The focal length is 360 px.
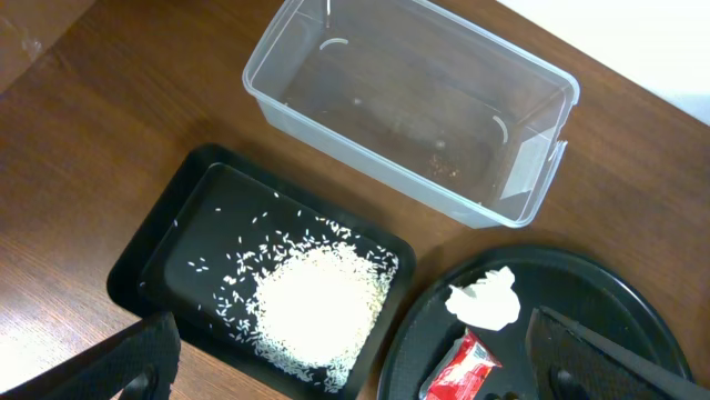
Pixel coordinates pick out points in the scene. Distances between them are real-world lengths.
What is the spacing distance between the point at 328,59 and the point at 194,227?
26.6 centimetres

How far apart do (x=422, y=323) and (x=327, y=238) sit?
0.14m

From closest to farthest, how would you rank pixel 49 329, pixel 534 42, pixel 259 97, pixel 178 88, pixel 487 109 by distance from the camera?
pixel 259 97 → pixel 49 329 → pixel 178 88 → pixel 487 109 → pixel 534 42

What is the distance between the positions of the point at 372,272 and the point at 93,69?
16.35 inches

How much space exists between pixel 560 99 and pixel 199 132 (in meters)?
0.41

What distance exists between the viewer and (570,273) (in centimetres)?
43.4

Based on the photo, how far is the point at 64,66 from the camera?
16.92 inches

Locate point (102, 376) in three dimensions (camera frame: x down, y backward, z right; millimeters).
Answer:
(33, -68, -48)

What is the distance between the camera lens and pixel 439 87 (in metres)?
0.47

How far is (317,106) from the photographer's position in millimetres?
452

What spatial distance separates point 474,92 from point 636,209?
0.860 ft

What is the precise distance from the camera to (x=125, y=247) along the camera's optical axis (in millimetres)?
358

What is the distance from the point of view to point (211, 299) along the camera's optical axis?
15.30 inches

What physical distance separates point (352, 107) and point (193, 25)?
23.2 cm

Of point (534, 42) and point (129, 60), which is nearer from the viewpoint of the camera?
point (129, 60)

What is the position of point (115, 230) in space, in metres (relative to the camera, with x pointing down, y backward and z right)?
(0.032, -0.395, -0.266)

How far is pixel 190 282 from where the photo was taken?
39.0 centimetres

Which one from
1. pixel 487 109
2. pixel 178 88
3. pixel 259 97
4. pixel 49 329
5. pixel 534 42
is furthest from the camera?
pixel 534 42

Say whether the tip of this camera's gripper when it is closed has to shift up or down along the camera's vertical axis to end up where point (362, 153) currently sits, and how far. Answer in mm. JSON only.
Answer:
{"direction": "up", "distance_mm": 79}

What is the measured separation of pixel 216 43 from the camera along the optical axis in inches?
18.05

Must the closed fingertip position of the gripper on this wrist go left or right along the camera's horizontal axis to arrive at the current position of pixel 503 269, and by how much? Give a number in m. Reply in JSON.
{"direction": "right", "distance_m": 0.156}

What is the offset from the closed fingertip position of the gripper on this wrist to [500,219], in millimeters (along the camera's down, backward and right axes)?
(-16, -252, 140)

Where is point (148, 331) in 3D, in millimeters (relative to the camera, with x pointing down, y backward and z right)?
(30, -82, -48)

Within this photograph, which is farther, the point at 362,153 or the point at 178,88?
the point at 178,88

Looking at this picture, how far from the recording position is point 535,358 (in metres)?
0.09

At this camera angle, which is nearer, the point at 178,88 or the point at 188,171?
the point at 188,171

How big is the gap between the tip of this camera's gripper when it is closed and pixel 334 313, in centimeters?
31.6
